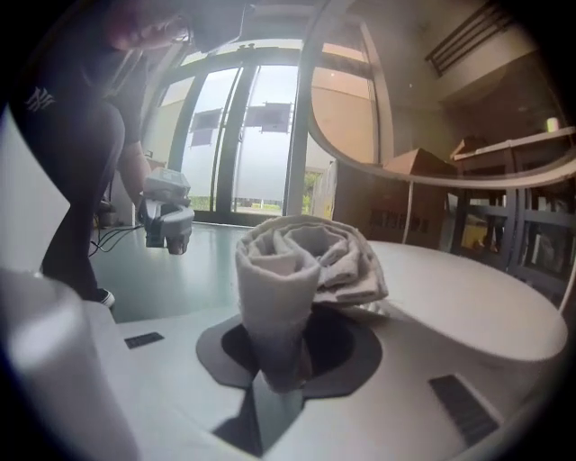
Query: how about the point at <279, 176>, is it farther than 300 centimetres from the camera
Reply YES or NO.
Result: NO
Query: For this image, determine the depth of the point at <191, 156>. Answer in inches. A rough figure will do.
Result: Approximately 55 inches.
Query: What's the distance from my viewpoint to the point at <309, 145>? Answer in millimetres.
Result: Depth: 1419 millimetres.
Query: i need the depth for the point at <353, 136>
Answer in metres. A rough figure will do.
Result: Depth: 1.43 metres.
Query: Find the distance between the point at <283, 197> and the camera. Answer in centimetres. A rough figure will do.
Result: Depth: 151 centimetres.
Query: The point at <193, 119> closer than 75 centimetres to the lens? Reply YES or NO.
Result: NO
